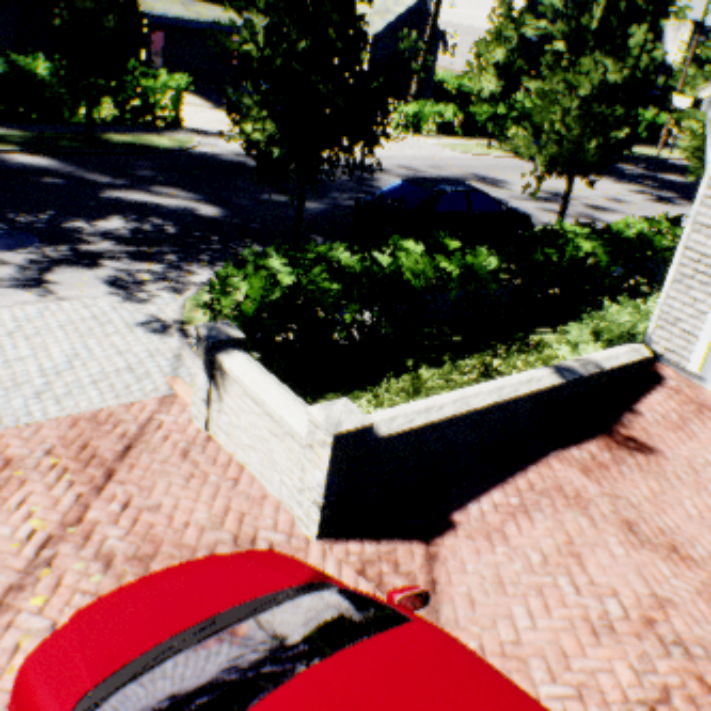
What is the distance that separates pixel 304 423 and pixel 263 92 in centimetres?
680

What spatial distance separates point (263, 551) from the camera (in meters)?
4.99

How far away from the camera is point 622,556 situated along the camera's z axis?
20.2 feet

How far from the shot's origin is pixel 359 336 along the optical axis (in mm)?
10766

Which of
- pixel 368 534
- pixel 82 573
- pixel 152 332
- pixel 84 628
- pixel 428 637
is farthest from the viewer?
pixel 152 332

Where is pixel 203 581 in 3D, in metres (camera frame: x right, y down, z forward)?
(-0.96, 1.44, 4.54)

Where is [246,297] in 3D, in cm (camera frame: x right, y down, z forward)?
(-148, -82, 946)

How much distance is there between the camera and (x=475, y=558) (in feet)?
20.6

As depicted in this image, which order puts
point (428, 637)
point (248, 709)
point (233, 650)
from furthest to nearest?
point (233, 650) → point (428, 637) → point (248, 709)

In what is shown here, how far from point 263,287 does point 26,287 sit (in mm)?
5026

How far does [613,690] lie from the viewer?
491cm

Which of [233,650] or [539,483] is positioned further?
[539,483]

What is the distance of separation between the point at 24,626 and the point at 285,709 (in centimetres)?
347

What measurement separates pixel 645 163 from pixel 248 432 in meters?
32.5

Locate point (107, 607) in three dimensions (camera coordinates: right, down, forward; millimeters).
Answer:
(-1520, 1541, 4411)

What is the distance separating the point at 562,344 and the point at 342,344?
3.33 metres

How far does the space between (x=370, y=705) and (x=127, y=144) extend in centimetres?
2047

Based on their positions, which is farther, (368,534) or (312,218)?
(312,218)

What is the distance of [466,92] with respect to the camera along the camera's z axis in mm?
42359

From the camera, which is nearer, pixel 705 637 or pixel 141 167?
pixel 705 637

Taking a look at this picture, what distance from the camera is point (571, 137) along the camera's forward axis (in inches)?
626

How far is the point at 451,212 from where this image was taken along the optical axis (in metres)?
15.3

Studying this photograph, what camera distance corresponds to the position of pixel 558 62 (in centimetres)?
1593
